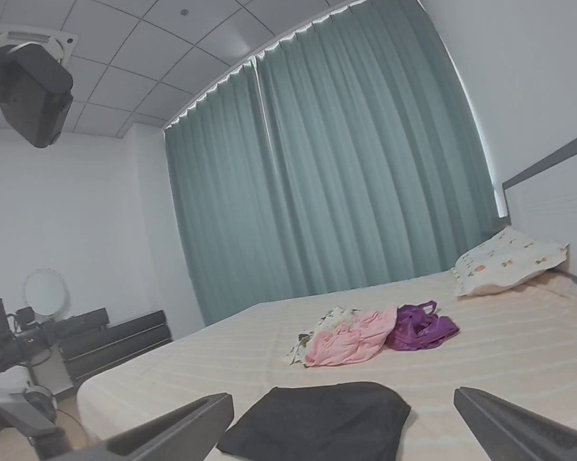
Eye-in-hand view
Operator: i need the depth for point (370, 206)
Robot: approx. 187 cm
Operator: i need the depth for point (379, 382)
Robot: approx. 44 cm
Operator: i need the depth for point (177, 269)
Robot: approx. 296 cm
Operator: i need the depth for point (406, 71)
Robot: approx. 169 cm
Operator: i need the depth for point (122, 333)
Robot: approx. 225 cm
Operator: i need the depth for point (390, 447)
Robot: approx. 23 cm
